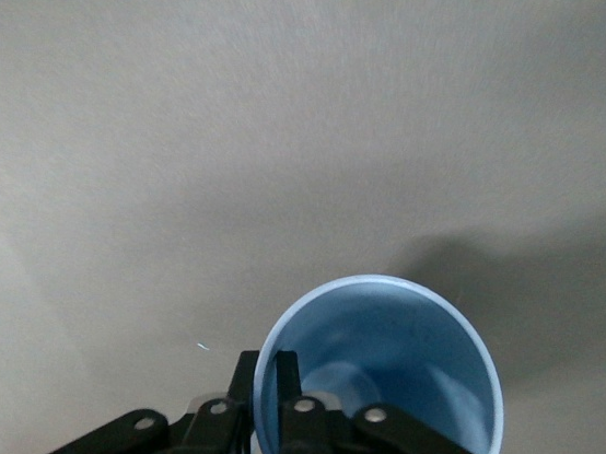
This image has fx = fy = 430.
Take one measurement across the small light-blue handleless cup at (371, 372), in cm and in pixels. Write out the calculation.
Actual size ≈ 8.3 cm
Endpoints: (253, 378), (495, 367)
Apparent size = √((495 - 253)² + (378 - 367)²) = 242 px
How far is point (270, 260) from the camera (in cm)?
23.3
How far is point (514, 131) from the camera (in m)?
0.161
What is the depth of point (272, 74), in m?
0.190
